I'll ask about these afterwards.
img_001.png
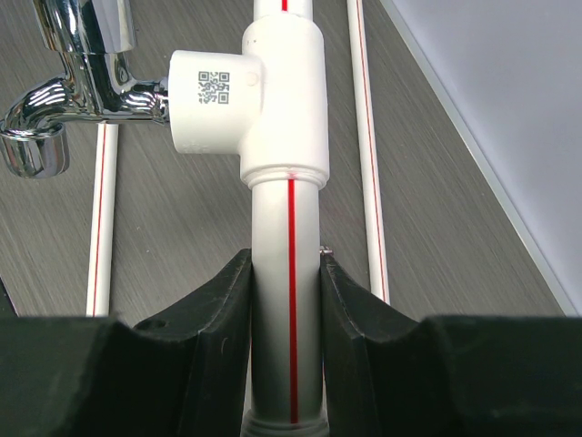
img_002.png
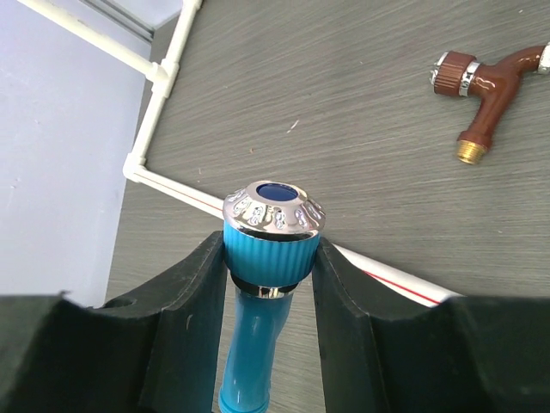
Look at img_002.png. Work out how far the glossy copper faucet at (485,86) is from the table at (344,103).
around 15.3 cm
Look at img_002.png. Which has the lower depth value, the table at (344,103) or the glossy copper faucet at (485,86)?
the glossy copper faucet
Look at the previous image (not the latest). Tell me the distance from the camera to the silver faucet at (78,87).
around 11.8 cm
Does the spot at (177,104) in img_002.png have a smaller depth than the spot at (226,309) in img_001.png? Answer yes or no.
no
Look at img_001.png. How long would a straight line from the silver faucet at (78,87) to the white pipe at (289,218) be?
around 8.4 cm
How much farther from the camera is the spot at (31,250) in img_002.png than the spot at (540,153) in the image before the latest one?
9.7 cm
